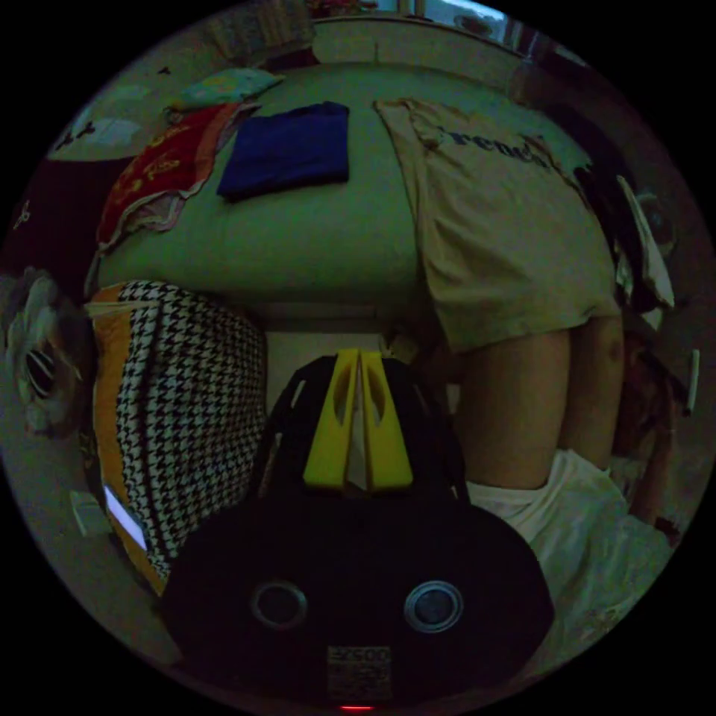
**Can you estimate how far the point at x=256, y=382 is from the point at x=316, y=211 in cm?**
62.7

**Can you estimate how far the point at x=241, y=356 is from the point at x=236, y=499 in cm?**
48.6

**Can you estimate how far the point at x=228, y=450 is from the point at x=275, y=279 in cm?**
54.5

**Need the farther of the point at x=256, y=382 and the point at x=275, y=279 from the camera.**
point at x=256, y=382

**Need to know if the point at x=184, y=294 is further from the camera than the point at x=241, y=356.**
No.

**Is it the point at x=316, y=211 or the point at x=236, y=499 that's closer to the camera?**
point at x=316, y=211

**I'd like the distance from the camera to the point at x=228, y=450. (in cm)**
56.0

